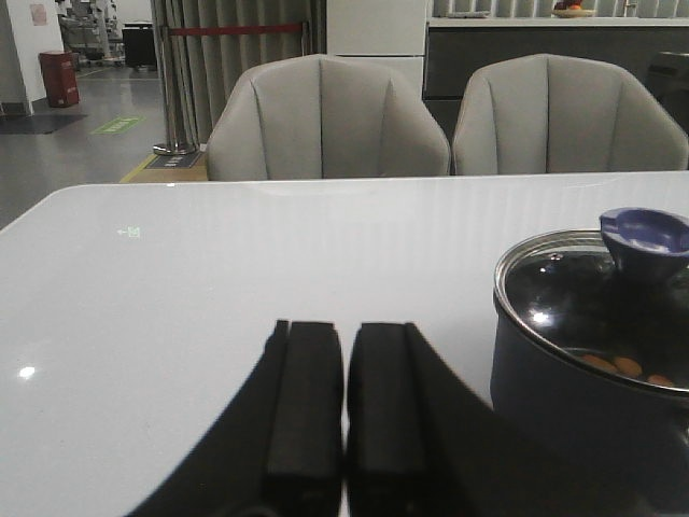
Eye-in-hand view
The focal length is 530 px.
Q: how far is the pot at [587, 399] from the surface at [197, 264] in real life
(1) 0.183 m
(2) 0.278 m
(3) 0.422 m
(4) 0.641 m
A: (3)
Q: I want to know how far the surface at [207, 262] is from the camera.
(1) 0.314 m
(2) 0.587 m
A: (2)
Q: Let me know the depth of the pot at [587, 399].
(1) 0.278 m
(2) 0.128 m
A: (1)
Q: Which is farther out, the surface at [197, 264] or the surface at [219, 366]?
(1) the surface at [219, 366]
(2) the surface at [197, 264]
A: (2)
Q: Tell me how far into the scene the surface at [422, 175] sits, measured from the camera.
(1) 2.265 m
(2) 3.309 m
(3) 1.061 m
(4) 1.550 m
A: (3)
